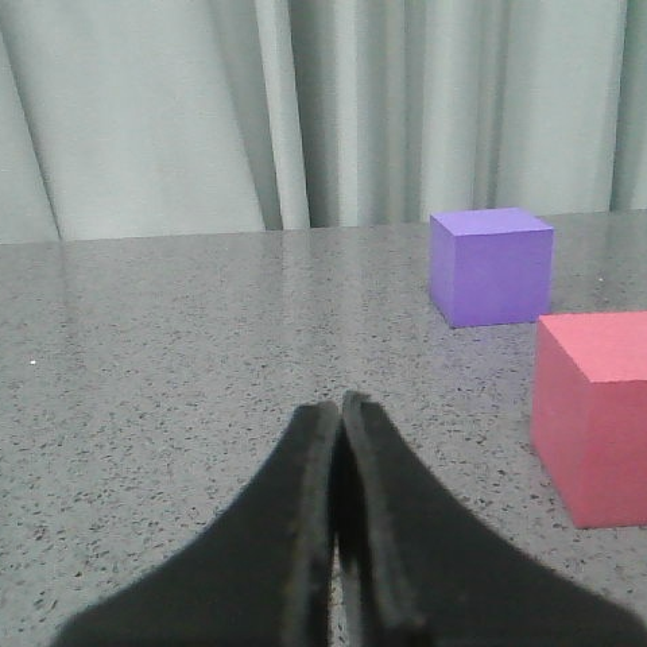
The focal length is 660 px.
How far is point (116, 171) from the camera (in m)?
0.63
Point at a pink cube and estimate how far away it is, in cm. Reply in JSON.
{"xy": [646, 425], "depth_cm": 22.4}
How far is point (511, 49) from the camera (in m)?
0.65
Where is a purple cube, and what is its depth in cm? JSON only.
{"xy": [489, 263], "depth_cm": 39.8}
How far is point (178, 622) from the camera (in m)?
0.06
